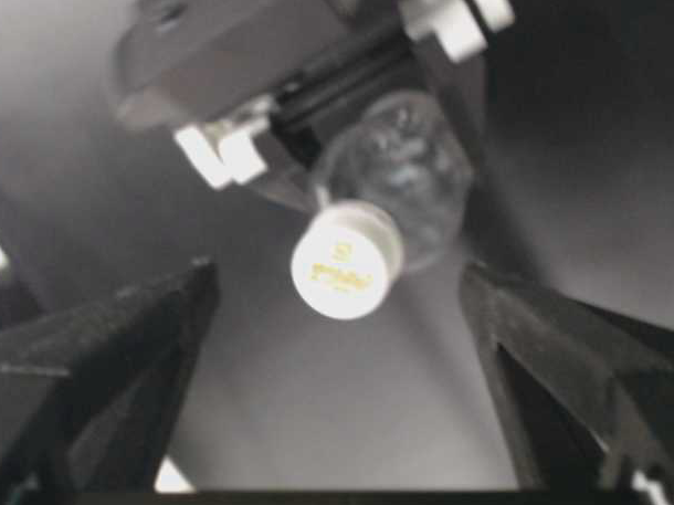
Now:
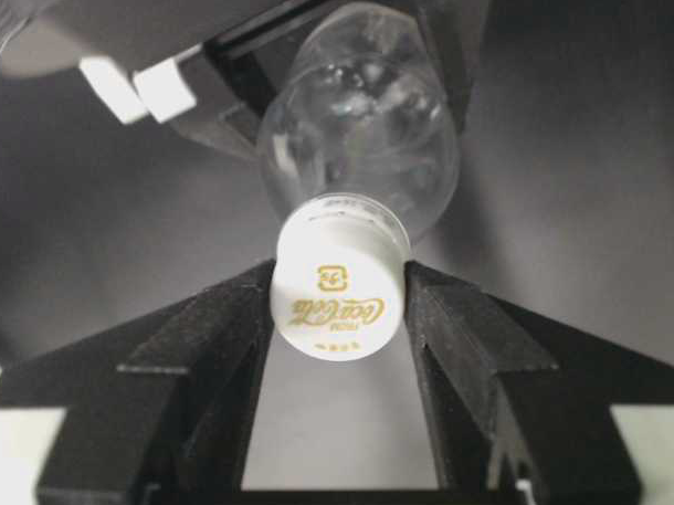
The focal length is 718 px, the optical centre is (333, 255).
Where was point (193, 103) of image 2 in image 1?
[266, 169]
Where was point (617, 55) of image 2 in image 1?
[624, 112]
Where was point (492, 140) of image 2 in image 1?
[528, 195]
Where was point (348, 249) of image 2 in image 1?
[343, 225]
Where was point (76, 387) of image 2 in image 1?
on the gripper
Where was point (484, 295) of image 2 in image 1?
on the gripper
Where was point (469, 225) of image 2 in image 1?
[519, 272]
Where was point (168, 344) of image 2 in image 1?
on the gripper
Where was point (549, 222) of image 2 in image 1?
[591, 263]
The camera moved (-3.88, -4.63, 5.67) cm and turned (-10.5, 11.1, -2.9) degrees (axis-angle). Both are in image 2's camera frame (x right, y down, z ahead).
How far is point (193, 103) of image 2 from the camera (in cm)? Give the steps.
In image 1: (266, 169)
Lens distortion: small
With the camera's turn undone = (266, 169) rotated by (10.5, -11.1, 2.9) degrees = (123, 17)
Shift in y = 17 - 103 = -86 px
Pixels from centre = 17 - 255 = -238 px
Depth = (focal length × move down - pixels from centre × move ahead) / shift = (718 × (-4.63) - (-238) × 5.67) / (-86) = (-3324.34 - (-1349.46)) / (-86) = -1974.88 / (-86) = 23.0 cm
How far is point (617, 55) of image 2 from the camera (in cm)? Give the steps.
In image 1: (624, 112)
Lens distortion: small
With the camera's turn undone = (624, 112) rotated by (10.5, -11.1, 2.9) degrees = (492, -7)
Shift in x = 492 - 617 = -125 px
Pixels from centre = 492 - 333 = 159 px
Depth = (focal length × move right - pixels from centre × move ahead) / shift = (718 × (-3.88) - 159 × 5.67) / (-125) = (-2785.84 - 901.53) / (-125) = -3687.37 / (-125) = 29.5 cm
